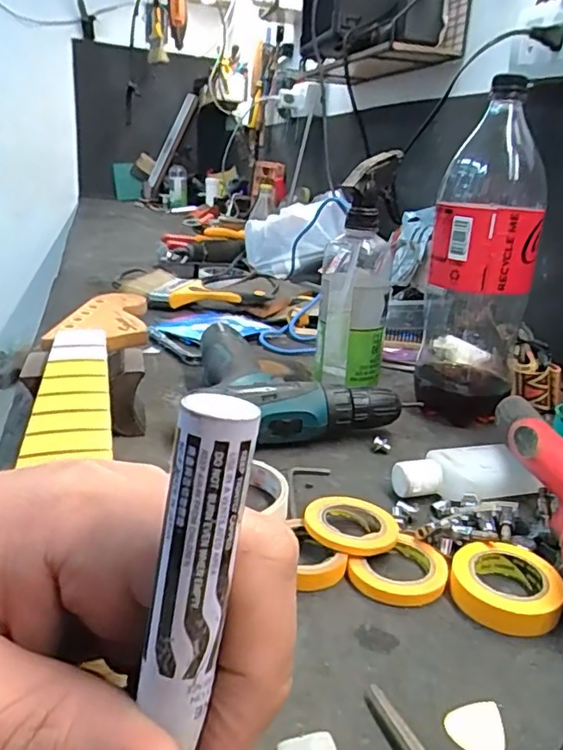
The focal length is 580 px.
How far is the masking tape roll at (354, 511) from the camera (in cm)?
36.4
